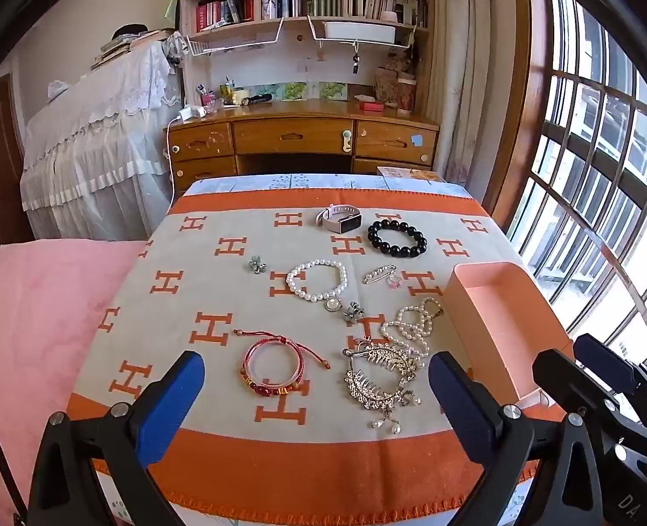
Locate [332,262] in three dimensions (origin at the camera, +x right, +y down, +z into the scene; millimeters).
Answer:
(12, 0, 354)

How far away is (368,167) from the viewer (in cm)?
104.5

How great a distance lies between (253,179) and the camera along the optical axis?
0.575m

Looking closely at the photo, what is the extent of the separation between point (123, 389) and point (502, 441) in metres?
0.320

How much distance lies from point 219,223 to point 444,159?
37.27 inches

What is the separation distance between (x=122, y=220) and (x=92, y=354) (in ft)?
4.110

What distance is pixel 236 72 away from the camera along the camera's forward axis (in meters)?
1.188

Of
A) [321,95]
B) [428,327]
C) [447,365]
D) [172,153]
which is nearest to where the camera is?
[447,365]

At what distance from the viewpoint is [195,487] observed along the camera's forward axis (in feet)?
0.472

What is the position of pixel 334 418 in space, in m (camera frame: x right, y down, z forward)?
(0.011, 0.137, 0.206)

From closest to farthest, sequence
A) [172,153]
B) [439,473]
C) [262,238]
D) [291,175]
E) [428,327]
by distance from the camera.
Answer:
[439,473], [428,327], [262,238], [291,175], [172,153]

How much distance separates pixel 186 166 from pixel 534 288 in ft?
4.242

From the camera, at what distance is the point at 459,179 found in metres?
0.990

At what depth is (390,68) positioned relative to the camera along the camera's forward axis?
109.5 centimetres

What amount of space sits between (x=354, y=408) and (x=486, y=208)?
93.2 cm

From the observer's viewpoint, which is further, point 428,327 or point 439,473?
point 428,327

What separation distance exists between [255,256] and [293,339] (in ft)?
0.427

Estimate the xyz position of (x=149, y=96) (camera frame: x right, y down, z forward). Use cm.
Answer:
(-81.8, -82.2, 88.1)

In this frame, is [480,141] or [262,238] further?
[480,141]

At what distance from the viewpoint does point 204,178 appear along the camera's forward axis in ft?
3.635

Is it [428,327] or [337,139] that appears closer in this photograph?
[428,327]

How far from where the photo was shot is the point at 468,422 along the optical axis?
0.069 metres

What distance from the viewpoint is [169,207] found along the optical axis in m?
1.169
